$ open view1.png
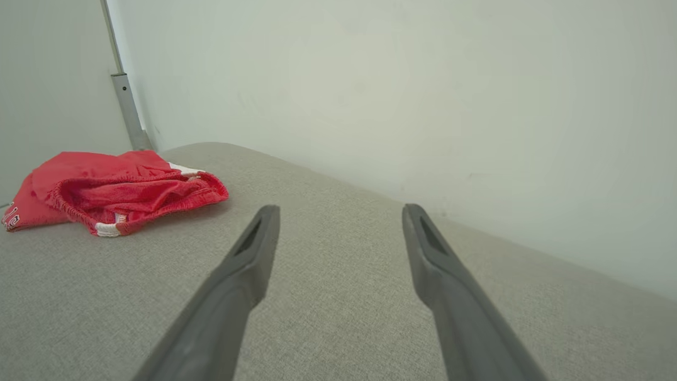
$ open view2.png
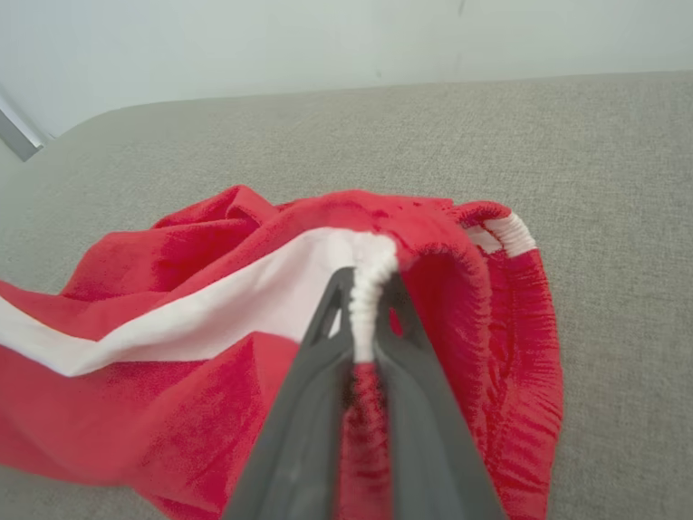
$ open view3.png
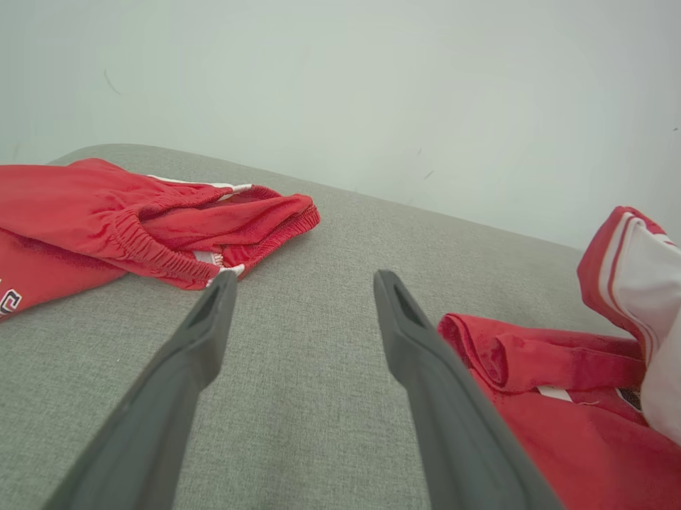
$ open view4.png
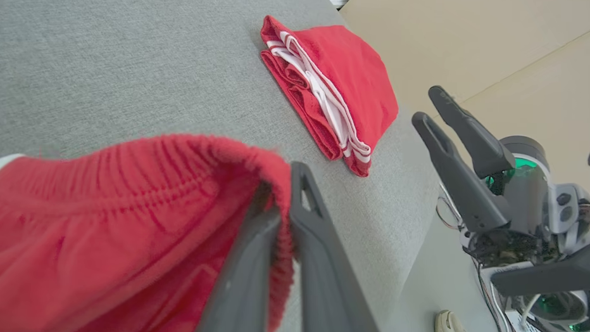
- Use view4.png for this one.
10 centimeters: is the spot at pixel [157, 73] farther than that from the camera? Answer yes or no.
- yes
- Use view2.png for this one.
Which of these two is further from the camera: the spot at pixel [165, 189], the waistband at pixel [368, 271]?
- Probably the spot at pixel [165, 189].
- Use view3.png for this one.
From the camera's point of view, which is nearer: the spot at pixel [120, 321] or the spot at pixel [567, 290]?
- It's the spot at pixel [120, 321].
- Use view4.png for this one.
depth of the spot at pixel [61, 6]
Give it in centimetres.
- That's 21 centimeters.
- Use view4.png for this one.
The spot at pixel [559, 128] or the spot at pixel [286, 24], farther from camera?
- That would be the spot at pixel [559, 128].
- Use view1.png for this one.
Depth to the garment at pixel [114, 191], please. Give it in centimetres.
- I'd estimate 32 centimeters.
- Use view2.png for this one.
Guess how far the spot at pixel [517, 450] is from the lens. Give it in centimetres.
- It's about 14 centimeters away.
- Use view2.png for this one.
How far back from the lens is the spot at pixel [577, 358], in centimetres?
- Its depth is about 15 centimeters.
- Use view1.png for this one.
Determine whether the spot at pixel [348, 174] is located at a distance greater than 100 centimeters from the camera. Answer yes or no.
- no
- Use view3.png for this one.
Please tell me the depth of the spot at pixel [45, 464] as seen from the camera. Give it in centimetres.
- I'd say 13 centimeters.
